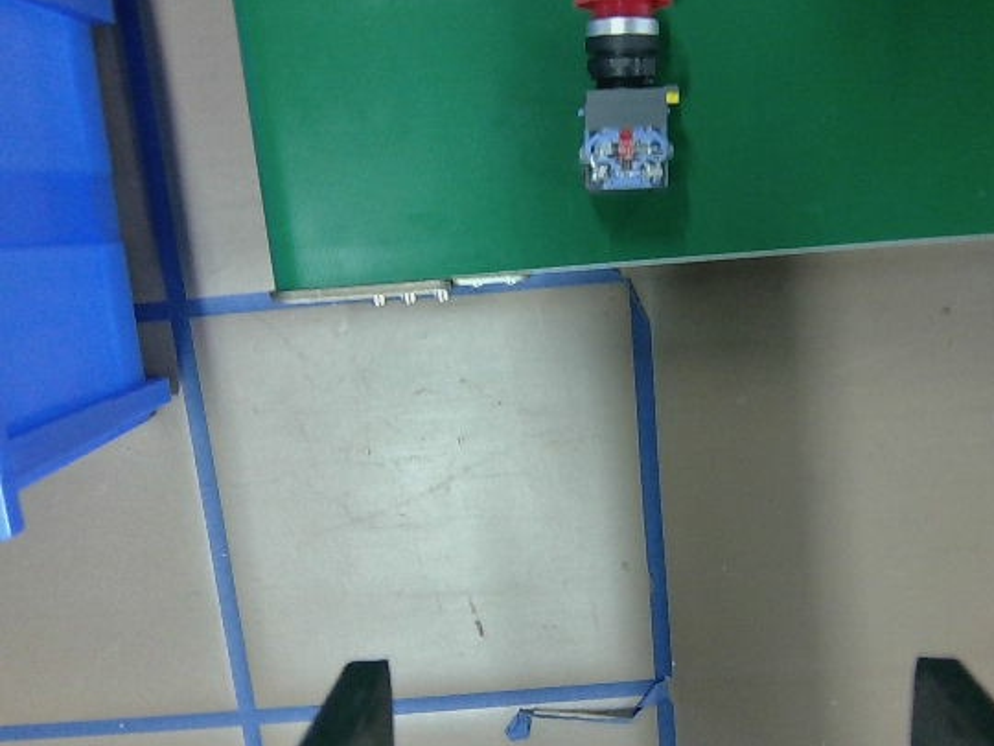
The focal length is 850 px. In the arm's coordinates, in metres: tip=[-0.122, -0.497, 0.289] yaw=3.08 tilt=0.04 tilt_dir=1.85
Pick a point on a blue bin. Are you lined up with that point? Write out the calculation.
Blue bin: pixel (76, 389)
Spot straight below the gripper: (614, 395)
Error right in the image ≈ -0.248 m
Error up in the image ≈ 0.021 m
Image right, in the arm's axes = (cos(yaw), sin(yaw)) = (cos(3.08), sin(3.08)) = (-0.998, 0.062)
Image up, in the arm's axes = (-sin(yaw), cos(yaw)) = (-0.062, -0.998)
Move = error right * image right + error up * image up = -0.248 * (-0.998, 0.062) + 0.021 * (-0.062, -0.998) = (0.246, -0.036) m
New position = tip + move = (-0.122, -0.497) + (0.246, -0.036) = (0.124, -0.533) m
Distance to move = sqrt(0.246^2 + (-0.036)^2) = 0.249 m
Lined up (within 0.02 m)? 0.249 >= 0.02, so no
